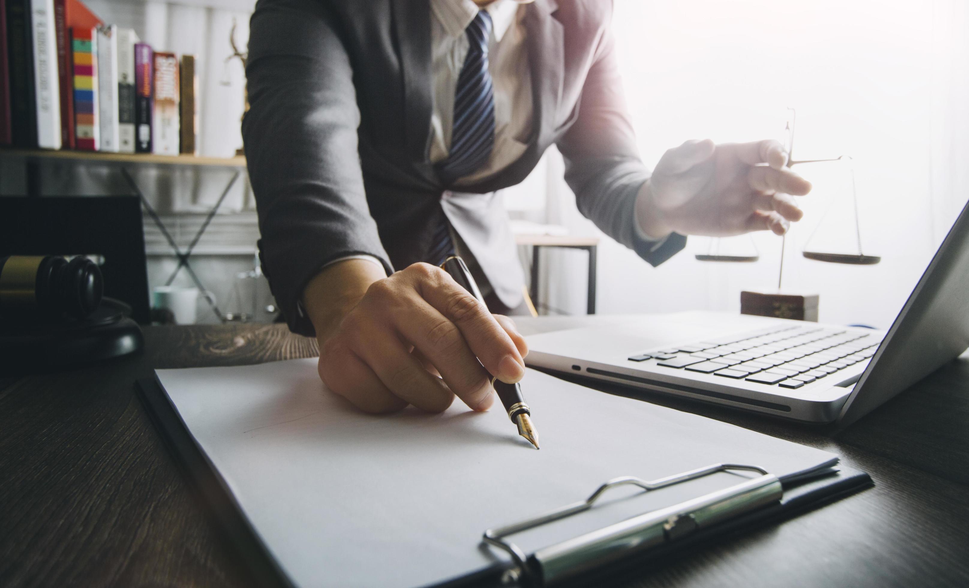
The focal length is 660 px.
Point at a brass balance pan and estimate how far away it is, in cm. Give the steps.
Position in the image: (843, 258)
Edges: (802, 254), (881, 259)
Apparent span = √((881 - 802)² + (259 - 254)²) = 79 px
Physical span ≈ 8.9 cm
Depth = focal length × physical span / apparent span = 660 × 8.9 / 79 = 74.4 cm
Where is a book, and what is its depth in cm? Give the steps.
Position in the image: (108, 87)
Edges: (107, 25), (109, 151)
Apparent span = √((109 - 107)² + (151 - 25)²) = 126 px
Physical span ≈ 27.2 cm
Depth = focal length × physical span / apparent span = 660 × 27.2 / 126 = 142.5 cm
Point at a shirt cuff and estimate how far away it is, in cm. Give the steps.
Position in the image: (337, 261)
Edges: (297, 305), (371, 255)
Apparent span = √((371 - 297)² + (305 - 255)²) = 89 px
Physical span ≈ 7.9 cm
Depth = focal length × physical span / apparent span = 660 × 7.9 / 89 = 58.6 cm
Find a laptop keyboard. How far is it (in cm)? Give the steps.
Position in the image: (772, 355)
Edges: (629, 359), (877, 348)
Apparent span = √((877 - 629)² + (359 - 348)²) = 248 px
Physical span ≈ 19.1 cm
Depth = focal length × physical span / apparent span = 660 × 19.1 / 248 = 50.8 cm
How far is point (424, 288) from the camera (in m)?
0.43
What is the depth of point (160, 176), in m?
1.81
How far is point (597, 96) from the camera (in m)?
1.09
